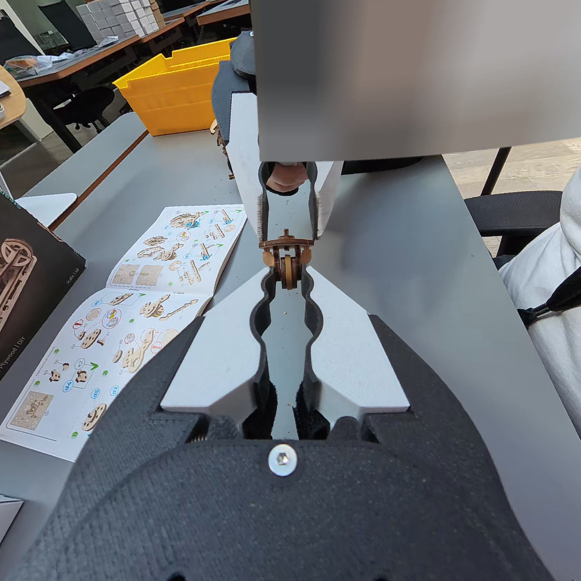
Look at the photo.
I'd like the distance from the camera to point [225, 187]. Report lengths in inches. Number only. 14.8
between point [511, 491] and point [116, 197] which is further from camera point [116, 197]
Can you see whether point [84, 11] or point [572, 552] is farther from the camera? point [84, 11]
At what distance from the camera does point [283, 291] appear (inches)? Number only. 9.5
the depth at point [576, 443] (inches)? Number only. 5.6
